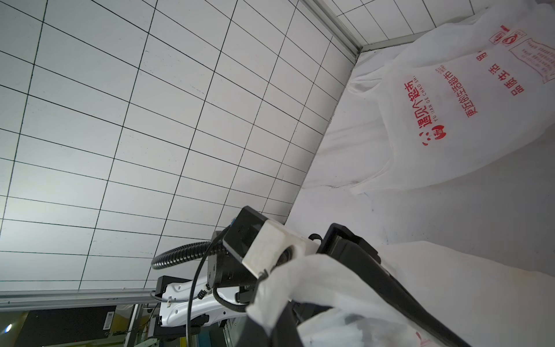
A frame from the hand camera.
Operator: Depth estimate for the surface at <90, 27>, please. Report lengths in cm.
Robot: 42.0
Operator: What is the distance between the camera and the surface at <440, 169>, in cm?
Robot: 40.8
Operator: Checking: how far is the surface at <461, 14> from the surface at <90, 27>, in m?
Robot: 0.837
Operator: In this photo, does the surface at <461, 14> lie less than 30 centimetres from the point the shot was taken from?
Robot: No
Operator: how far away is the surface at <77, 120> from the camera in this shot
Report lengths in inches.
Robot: 18.1
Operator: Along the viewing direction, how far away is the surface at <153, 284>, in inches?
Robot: 26.8
